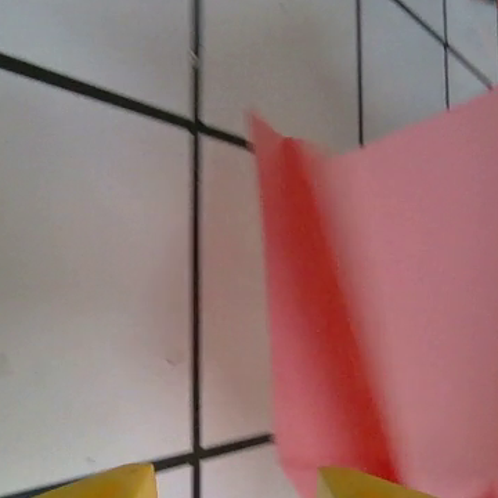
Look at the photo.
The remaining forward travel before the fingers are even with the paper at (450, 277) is 0.062 metres.
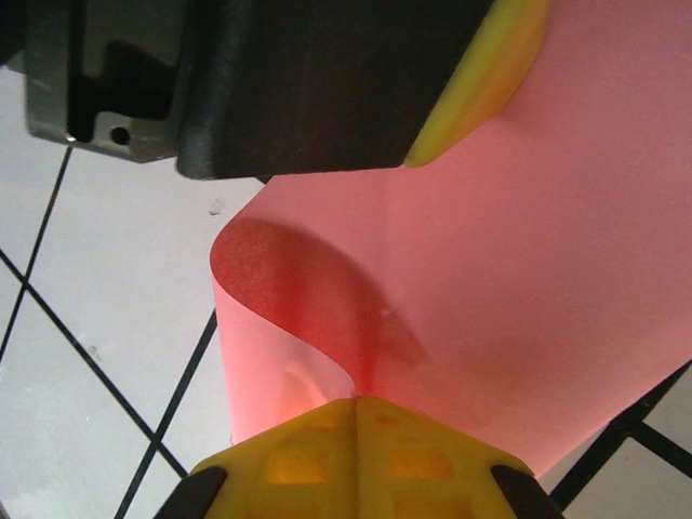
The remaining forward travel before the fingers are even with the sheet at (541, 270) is 0.013 metres.
